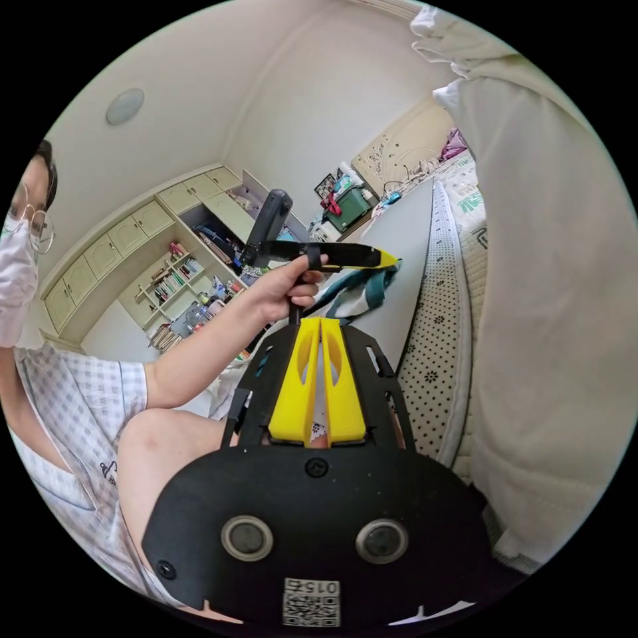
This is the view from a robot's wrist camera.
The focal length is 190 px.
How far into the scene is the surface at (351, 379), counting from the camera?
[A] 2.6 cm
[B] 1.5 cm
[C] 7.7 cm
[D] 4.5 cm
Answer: C
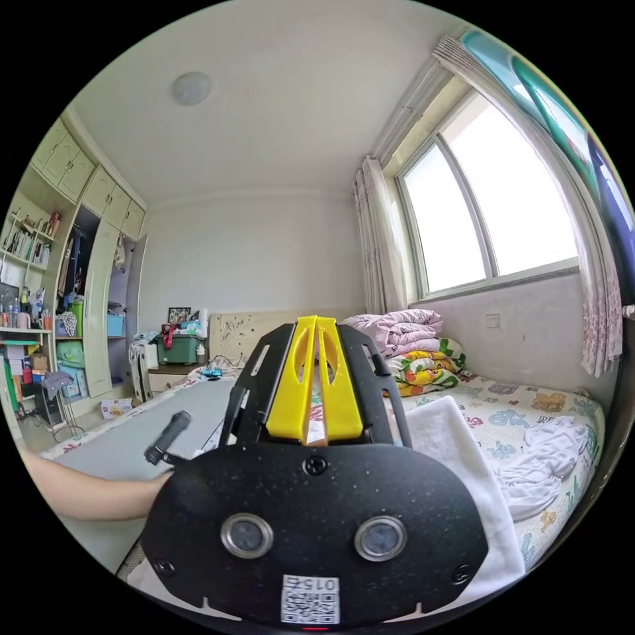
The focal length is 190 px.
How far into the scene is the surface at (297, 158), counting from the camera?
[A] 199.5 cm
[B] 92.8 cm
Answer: A
